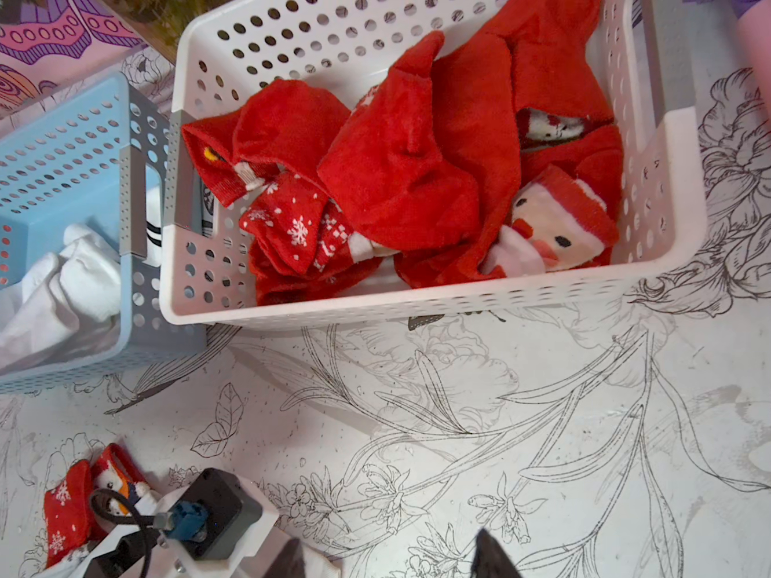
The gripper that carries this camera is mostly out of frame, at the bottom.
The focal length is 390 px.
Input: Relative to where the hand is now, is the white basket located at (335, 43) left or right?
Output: Left.
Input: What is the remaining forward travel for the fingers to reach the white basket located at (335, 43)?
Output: Roughly 29.0 cm.
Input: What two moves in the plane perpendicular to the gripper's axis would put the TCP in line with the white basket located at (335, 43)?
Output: Left 4.2 cm, up 14.2 cm.
